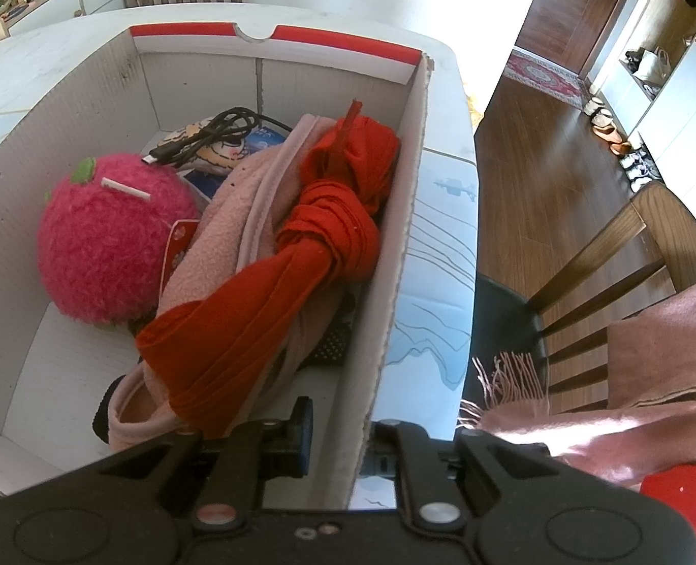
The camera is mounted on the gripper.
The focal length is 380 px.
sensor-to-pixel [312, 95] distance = 23.5 cm
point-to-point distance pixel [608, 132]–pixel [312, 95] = 249.9 cm
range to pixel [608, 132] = 185.6 cm
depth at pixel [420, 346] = 22.0 cm
